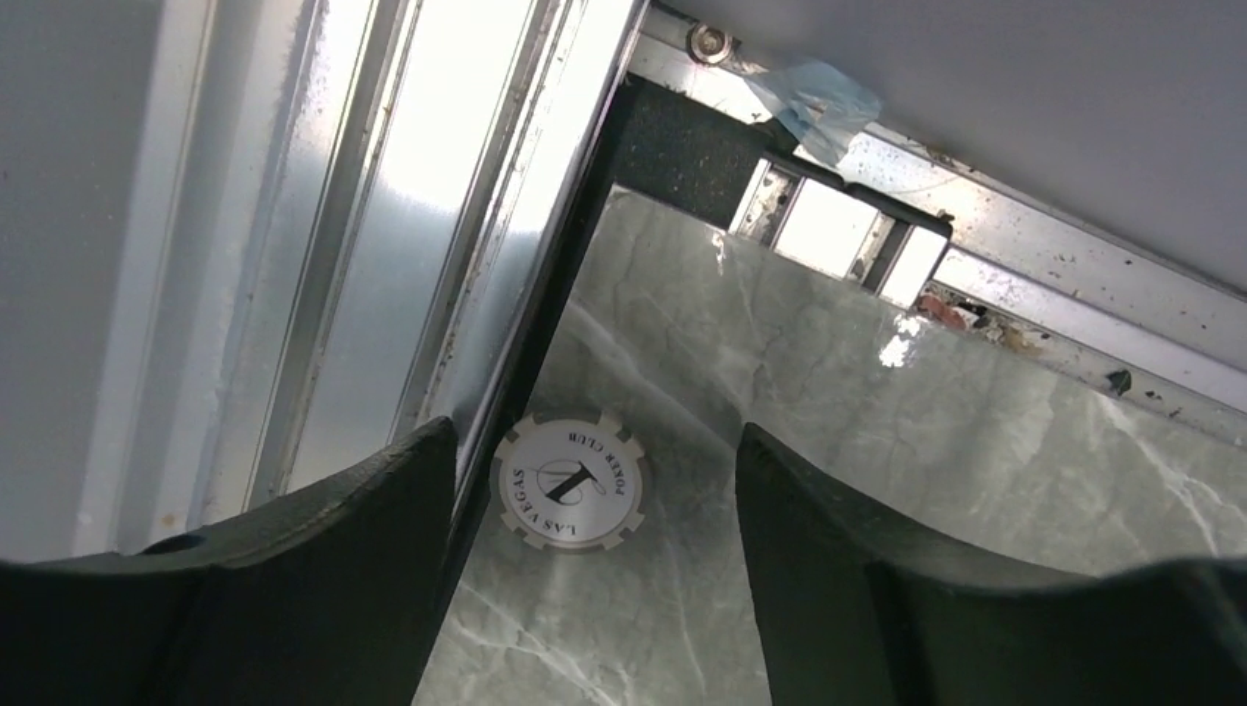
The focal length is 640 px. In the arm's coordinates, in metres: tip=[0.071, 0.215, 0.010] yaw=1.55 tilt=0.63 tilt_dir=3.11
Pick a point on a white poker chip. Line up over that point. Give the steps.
White poker chip: at (569, 469)
Where the gripper would land: (596, 425)
Offset right in the image: about -0.006 m
Offset up in the image: about -0.012 m
Image right, in the arm's axes = (cos(yaw), sin(yaw)) = (cos(1.55), sin(1.55)) = (0.021, 1.000)
Image up, in the arm's axes = (-sin(yaw), cos(yaw)) = (-1.000, 0.021)
Move = offset right * image right + offset up * image up = -0.006 * (0.021, 1.000) + (-0.012) * (-1.000, 0.021) = (0.012, -0.006) m
Target = tip + move = (0.071, 0.215) + (0.012, -0.006) = (0.083, 0.209) m
Length of the move = sqrt(0.012^2 + (-0.006)^2) = 0.013 m
Lined up already (within 0.02 m)? 0.013 < 0.02, so yes
